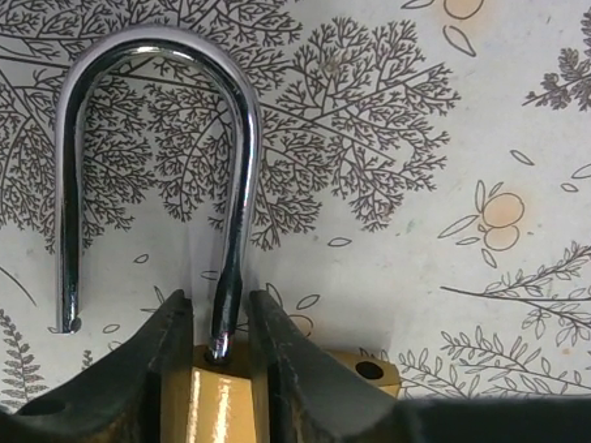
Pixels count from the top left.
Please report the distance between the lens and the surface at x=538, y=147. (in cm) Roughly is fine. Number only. 14
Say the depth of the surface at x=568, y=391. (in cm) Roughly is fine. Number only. 18
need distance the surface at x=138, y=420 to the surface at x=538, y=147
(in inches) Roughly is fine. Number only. 4
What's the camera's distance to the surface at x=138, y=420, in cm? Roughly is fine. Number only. 7
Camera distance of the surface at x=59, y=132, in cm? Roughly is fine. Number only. 12
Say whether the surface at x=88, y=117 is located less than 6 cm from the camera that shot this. No
